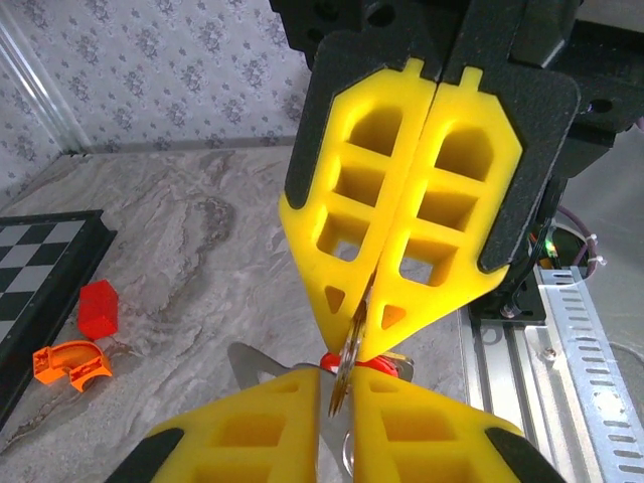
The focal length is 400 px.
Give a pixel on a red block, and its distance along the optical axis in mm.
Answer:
(99, 307), 428 mm

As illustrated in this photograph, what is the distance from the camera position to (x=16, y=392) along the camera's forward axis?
0.39 m

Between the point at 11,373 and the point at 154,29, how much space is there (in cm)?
54.5

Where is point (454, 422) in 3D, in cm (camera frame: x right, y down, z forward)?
(2.1, 3.0, 6.5)

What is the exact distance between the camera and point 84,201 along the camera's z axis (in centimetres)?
63.2

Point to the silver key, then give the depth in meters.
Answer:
(346, 364), 0.086 meters

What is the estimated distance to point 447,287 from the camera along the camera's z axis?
0.08 meters

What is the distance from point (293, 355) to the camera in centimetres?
38.8

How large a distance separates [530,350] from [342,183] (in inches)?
13.65

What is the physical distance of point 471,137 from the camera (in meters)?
0.08

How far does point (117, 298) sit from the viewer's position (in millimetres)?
470

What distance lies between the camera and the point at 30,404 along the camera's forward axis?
38.6cm

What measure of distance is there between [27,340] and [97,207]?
26.3 centimetres

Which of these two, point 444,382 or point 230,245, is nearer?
point 444,382

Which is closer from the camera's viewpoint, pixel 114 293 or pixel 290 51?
pixel 114 293

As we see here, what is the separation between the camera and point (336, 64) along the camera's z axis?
82 mm

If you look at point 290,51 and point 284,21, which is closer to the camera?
point 284,21

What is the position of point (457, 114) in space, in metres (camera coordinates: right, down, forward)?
(0.026, -0.025, 0.078)

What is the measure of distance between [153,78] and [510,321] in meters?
0.70
